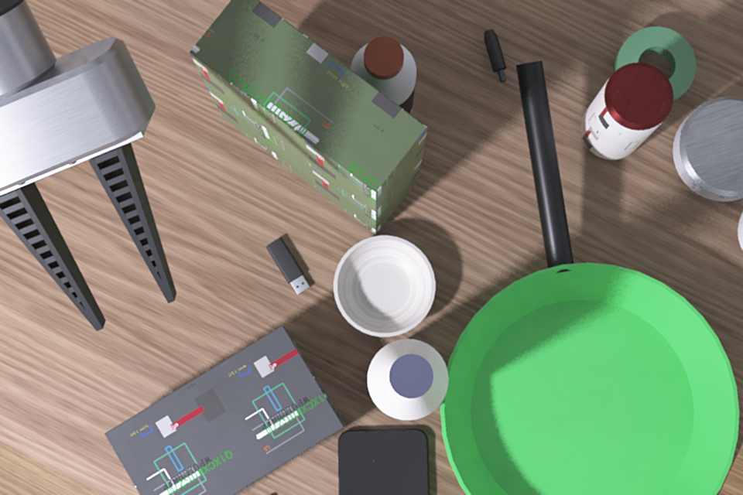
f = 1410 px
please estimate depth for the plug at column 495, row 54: It's roughly 47.3 in from the lens.
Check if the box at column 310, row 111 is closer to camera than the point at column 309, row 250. yes
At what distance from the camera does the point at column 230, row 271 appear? Around 46.9 in.
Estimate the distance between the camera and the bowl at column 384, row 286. 46.7 in.
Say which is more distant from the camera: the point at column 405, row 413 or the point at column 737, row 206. That's the point at column 737, row 206.
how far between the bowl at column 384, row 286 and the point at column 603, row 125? Just about 9.0 in.
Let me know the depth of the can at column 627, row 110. Estimated at 42.2 in.
